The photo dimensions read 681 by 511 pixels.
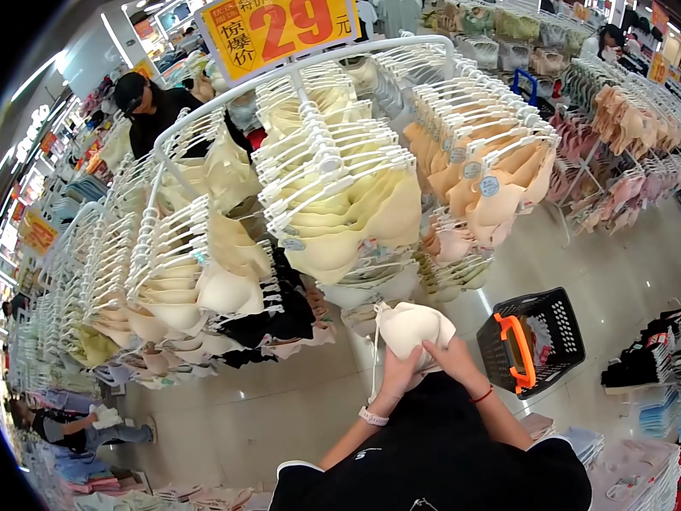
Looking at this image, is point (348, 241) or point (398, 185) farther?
point (348, 241)

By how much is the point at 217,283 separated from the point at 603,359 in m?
2.106

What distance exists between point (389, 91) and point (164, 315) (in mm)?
924

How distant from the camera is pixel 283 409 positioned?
4.574 ft

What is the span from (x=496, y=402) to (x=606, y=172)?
1801mm

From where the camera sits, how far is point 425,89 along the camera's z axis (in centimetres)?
51.0

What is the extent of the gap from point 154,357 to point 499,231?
143.7 cm

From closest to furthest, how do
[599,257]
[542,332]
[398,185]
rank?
[398,185]
[542,332]
[599,257]

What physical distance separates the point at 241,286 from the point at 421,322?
1.242ft

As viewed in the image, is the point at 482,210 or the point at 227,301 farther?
the point at 227,301

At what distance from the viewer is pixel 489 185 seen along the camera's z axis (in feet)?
1.362

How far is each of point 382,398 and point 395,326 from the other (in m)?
0.139

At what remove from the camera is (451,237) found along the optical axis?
78.0 centimetres

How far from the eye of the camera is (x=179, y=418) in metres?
1.368

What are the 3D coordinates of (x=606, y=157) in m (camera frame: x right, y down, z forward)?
(1.575, -0.657, 0.885)

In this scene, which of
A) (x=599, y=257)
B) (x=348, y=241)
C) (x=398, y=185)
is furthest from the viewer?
(x=599, y=257)

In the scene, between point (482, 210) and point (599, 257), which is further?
point (599, 257)

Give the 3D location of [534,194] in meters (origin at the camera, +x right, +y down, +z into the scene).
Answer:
(0.431, -0.149, 0.464)

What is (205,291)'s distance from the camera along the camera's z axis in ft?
1.667

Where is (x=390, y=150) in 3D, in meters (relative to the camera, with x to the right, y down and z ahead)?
(0.084, -0.186, 0.434)

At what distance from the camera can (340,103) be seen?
683 millimetres

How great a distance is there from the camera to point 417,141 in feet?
2.065

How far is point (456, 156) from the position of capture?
48.9 cm
